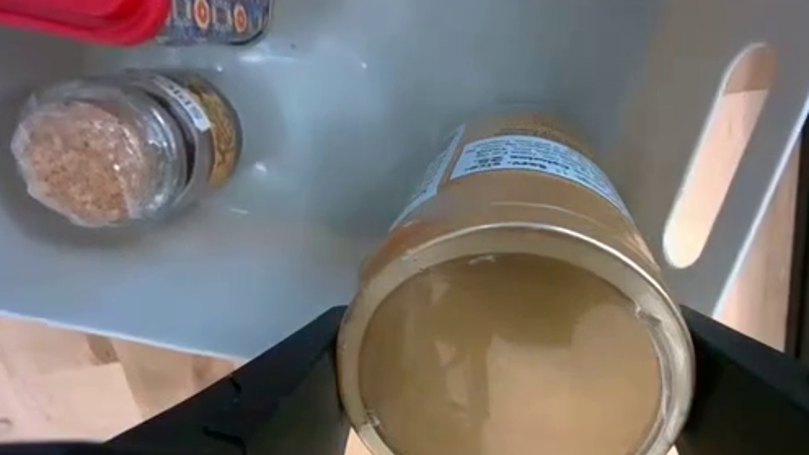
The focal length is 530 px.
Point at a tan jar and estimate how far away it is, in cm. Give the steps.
Position in the image: (504, 379)
Endpoints: (385, 240), (675, 435)
Apparent size = √((675 − 385)² + (435 − 240)²) = 349 px
Real size ≈ 5.6 cm
Distance from the camera = focal length × real size ÷ apparent size = 530 × 5.6 ÷ 349 = 8.5 cm
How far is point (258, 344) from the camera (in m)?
0.124
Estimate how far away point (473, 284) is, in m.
0.081
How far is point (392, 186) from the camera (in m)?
0.190
